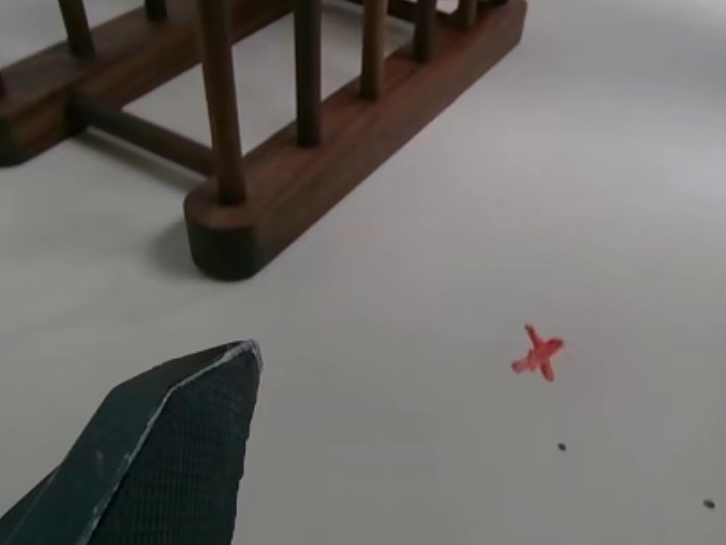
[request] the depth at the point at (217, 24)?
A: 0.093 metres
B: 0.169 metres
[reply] B
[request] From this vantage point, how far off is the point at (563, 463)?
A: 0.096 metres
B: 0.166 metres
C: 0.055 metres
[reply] B
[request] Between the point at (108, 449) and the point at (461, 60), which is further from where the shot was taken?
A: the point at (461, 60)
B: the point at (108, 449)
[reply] A
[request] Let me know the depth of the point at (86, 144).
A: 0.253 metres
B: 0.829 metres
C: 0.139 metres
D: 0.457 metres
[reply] A
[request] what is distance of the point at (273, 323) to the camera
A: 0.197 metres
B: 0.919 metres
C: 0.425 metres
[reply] A
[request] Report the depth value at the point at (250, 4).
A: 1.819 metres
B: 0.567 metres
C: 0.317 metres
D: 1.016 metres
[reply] C
